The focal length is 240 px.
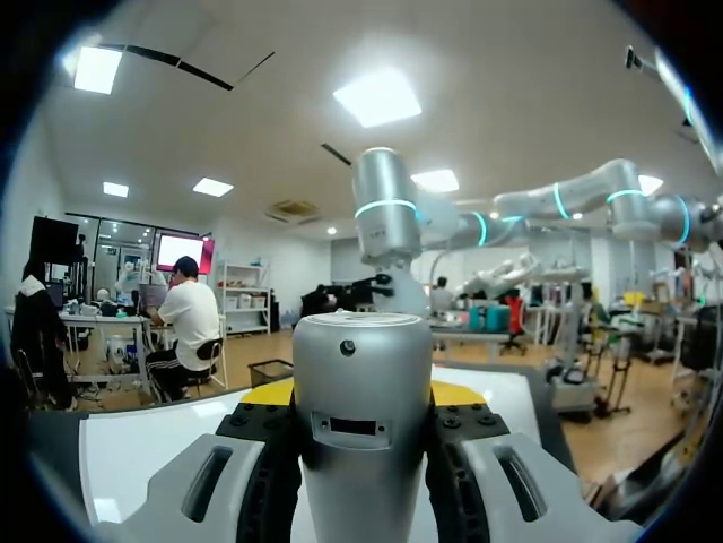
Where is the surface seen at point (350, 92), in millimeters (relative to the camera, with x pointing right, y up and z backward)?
(-136, 1522, -1501)

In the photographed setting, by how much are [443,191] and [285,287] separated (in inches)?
162.04

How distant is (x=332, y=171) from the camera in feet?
9.893

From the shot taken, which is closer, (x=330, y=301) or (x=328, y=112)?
(x=328, y=112)

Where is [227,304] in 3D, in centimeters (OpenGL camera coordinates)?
(-284.6, -50.7, -427.1)

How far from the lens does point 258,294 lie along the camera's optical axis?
195.64 inches

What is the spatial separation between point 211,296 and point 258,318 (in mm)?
3857

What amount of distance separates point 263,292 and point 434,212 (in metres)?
5.269

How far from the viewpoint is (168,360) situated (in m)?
1.173

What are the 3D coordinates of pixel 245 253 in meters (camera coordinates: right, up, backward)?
(-2.684, 0.573, -4.782)

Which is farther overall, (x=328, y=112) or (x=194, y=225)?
(x=194, y=225)

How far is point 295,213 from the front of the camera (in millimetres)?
4560

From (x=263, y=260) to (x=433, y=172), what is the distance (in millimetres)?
4051

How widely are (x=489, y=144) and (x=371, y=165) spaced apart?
261.3cm

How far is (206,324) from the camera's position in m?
1.302

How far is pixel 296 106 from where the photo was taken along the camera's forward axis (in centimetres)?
171.2

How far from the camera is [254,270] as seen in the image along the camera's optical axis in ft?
16.482

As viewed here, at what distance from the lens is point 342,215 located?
187.78 inches

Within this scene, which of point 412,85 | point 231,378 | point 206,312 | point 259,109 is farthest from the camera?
point 231,378

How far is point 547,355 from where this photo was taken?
9.338 ft

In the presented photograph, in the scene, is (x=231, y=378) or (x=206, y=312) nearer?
(x=206, y=312)

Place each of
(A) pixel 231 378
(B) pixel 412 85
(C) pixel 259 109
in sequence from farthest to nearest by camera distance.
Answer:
(A) pixel 231 378, (C) pixel 259 109, (B) pixel 412 85

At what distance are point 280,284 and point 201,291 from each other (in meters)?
4.220
